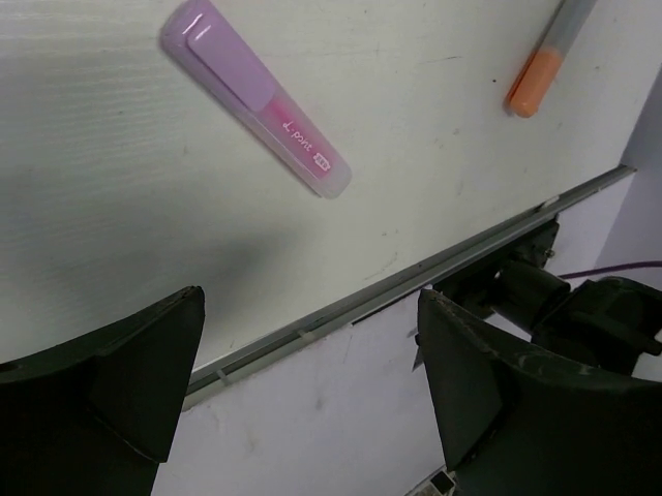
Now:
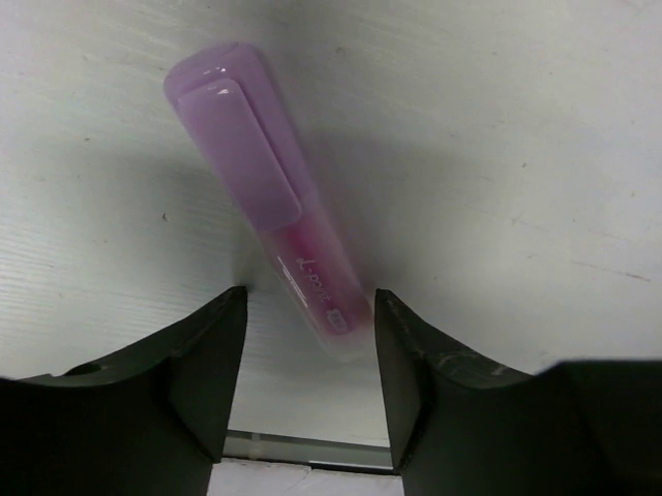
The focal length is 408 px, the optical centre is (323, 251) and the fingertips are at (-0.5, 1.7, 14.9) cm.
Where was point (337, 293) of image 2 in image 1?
[314, 140]
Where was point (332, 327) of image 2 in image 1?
[320, 168]
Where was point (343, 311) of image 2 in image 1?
[323, 152]
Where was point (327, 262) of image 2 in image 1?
[300, 119]
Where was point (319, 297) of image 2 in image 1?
[304, 148]
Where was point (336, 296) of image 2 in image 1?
[314, 142]
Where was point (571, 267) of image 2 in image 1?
[418, 67]
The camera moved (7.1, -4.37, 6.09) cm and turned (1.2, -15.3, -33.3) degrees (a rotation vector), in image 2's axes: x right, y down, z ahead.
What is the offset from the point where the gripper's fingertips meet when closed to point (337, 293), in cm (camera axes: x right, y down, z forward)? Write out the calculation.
Same point in image 1: (314, 140)
Lens distortion: small
Without the rotation = (314, 140) rotated by (-1.2, 15.3, 33.3) degrees = (483, 189)
Disparity in x = 483 − 337 = 146 px
Pixels from centre = 483 − 323 = 160 px
Depth = (focal length × move right − pixels from centre × move ahead) / disparity = (408 × 7.1 − 160 × 6.09) / 146 = (2896.8 − 974.4) / 146 = 1922.4 / 146 = 13.2 cm
Right of the camera = (x − centre x) × depth / focal length = (337 − 323) × 13.2 / 408 = 0.5 cm
Down from the camera = (y − centre y) × depth / focal length = (293 − 251) × 13.2 / 408 = 1.4 cm
From the fingertips = (right, down, depth) − fingertips = (0.5, 1.4, 13.2) − (-0.5, 1.7, 14.9) = (1.0, -0.3, -1.7) cm
Is that point where the fingertips would close? maybe
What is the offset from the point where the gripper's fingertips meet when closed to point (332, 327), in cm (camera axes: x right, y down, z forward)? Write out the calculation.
Same point in image 1: (320, 168)
Lens distortion: small
Without the rotation = (320, 168) rotated by (-1.2, 15.3, 33.3) degrees = (472, 217)
Disparity in x = 472 − 332 = 140 px
Pixels from centre = 472 − 323 = 149 px
Depth = (focal length × move right − pixels from centre × move ahead) / disparity = (408 × 7.1 − 149 × 6.09) / 140 = (2896.8 − 907.41) / 140 = 1989.39 / 140 = 14.2 cm
Right of the camera = (x − centre x) × depth / focal length = (332 − 323) × 14.2 / 408 = 0.3 cm
Down from the camera = (y − centre y) × depth / focal length = (327 − 251) × 14.2 / 408 = 2.6 cm
From the fingertips = (right, down, depth) − fingertips = (0.3, 2.6, 14.2) − (-0.5, 1.7, 14.9) = (0.8, 0.9, -0.7) cm
Is that point where the fingertips would close? yes
